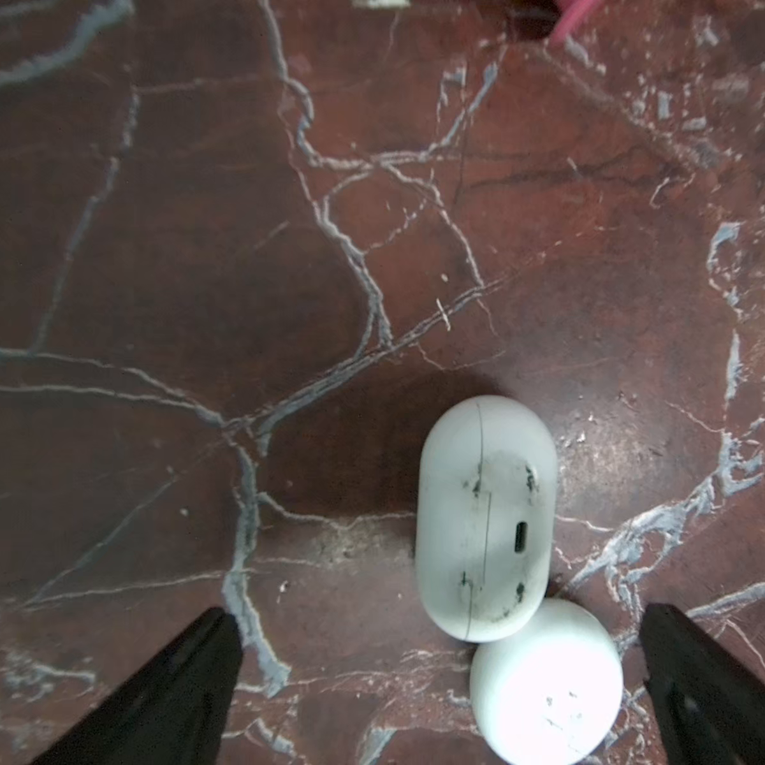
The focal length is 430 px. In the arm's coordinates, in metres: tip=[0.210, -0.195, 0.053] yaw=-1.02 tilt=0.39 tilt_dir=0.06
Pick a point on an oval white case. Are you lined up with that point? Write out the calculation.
Oval white case: at (482, 517)
Spot straight below the gripper: (423, 565)
Error right in the picture ≈ 0.015 m
Error up in the picture ≈ 0.014 m
Picture right, in the arm's axes = (cos(yaw), sin(yaw)) = (cos(-1.02), sin(-1.02)) = (0.523, -0.852)
Picture up, in the arm's axes = (-sin(yaw), cos(yaw)) = (0.852, 0.523)
Move = error right × picture right + error up × picture up = 0.015 × (0.523, -0.852) + 0.014 × (0.852, 0.523) = (0.020, -0.005) m
Target = tip + move = (0.210, -0.195) + (0.020, -0.005) = (0.230, -0.200) m
Distance to move = √(0.020² + (-0.005)²) = 0.021 m
Lined up (within 0.02 m)? 0.021 ≥ 0.02, so no
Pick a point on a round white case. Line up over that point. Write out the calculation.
Round white case: at (547, 681)
Spot straight below the gripper: (423, 565)
Error right in the picture ≈ 0.037 m
Error up in the picture ≈ -0.038 m
Picture right, in the arm's axes = (cos(yaw), sin(yaw)) = (cos(-1.02), sin(-1.02)) = (0.523, -0.852)
Picture up, in the arm's axes = (-sin(yaw), cos(yaw)) = (0.852, 0.523)
Move = error right × picture right + error up × picture up = 0.037 × (0.523, -0.852) + (-0.038) × (0.852, 0.523) = (-0.013, -0.051) m
Target = tip + move = (0.210, -0.195) + (-0.013, -0.051) = (0.197, -0.246) m
Distance to move = √((-0.013)² + (-0.051)²) = 0.053 m
Already lined up (within 0.02 m)? 0.053 ≥ 0.02, so no
